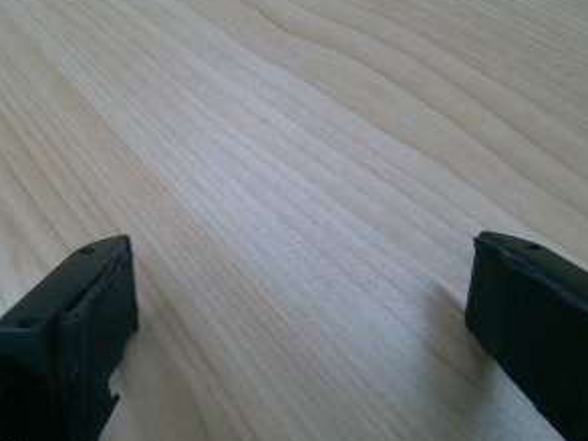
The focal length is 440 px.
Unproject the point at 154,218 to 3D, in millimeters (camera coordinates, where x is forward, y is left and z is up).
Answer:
(115, 38, 1)

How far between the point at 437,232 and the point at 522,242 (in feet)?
0.10

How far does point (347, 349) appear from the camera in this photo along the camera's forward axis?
102 mm

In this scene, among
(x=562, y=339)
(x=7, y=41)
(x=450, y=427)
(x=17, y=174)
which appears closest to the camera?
(x=562, y=339)

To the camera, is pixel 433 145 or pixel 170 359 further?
pixel 433 145

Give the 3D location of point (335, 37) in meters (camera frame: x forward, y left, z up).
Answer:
(0.155, -0.014, 0.064)

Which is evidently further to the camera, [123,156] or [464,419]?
[123,156]

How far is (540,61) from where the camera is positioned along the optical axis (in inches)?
6.10

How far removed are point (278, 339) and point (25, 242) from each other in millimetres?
70

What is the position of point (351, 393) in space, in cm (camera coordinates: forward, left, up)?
(9.7, -1.3, -3.8)

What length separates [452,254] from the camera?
116mm

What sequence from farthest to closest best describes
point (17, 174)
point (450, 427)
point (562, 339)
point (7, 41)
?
point (7, 41) > point (17, 174) > point (450, 427) > point (562, 339)

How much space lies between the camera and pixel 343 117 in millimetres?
137

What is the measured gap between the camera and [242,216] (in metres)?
0.12

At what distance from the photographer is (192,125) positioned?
0.13 meters

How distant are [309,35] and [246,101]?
0.04m

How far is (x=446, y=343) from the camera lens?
0.343 feet

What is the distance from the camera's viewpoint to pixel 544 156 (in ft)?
0.44

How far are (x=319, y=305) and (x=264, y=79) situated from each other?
0.254 feet

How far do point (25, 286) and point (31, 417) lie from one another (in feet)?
0.18

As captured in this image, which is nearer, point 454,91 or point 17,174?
point 17,174

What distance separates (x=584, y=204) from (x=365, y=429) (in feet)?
0.29

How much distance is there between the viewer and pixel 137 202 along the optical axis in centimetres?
11.7
